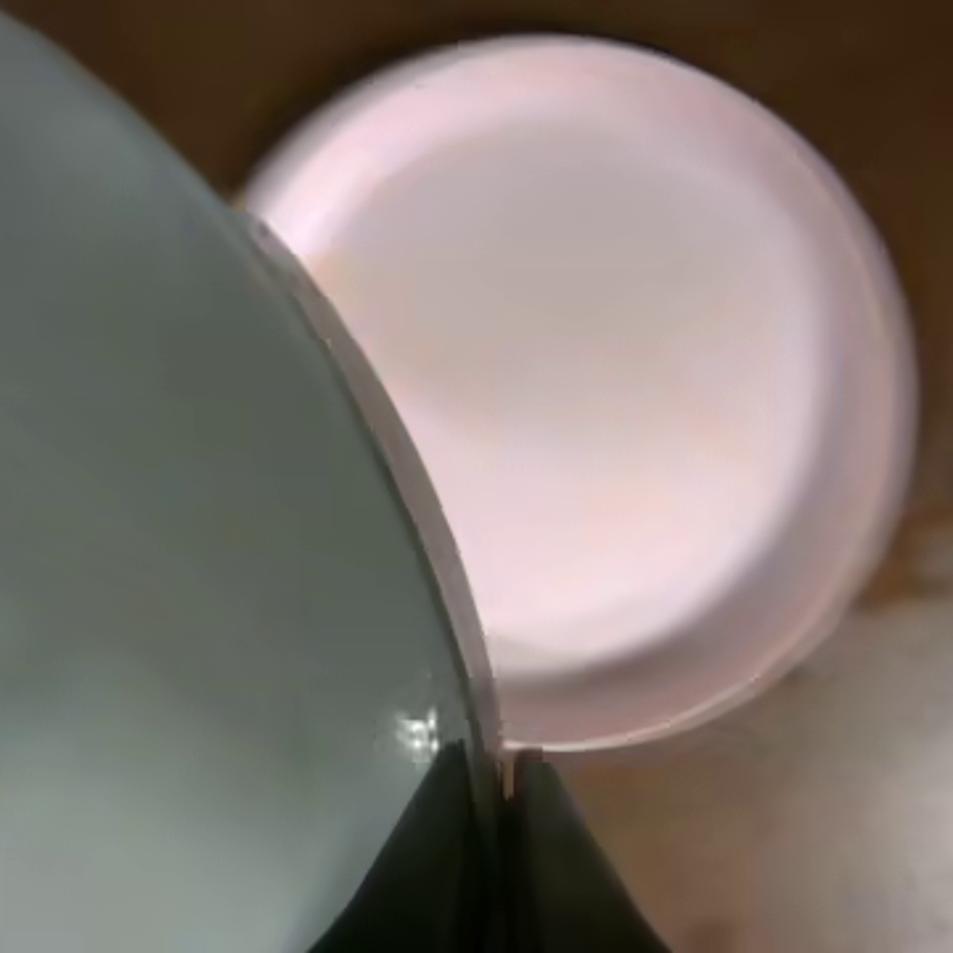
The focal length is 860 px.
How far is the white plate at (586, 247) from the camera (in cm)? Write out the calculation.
Real span ≈ 13.7 cm
Opposite edges: (422, 455), (875, 236)
Apparent span = sqrt((875 - 422)^2 + (455 - 236)^2) = 503 px
Distance = focal length * real span / apparent span = 860 * 13.7 / 503 = 23.4 cm
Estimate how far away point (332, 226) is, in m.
0.237
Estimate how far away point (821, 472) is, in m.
0.242
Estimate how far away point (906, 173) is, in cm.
24.1
